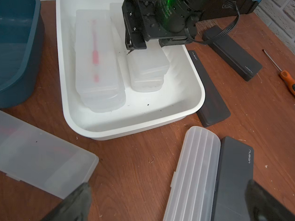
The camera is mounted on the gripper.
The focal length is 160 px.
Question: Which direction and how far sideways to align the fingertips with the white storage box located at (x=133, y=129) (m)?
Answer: left: 0.056 m

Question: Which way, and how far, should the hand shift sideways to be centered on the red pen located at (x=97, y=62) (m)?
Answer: left: 0.137 m

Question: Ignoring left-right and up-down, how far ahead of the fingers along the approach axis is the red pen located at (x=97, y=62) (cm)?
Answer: around 23.1 cm

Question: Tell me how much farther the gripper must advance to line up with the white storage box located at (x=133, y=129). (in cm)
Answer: around 13.2 cm

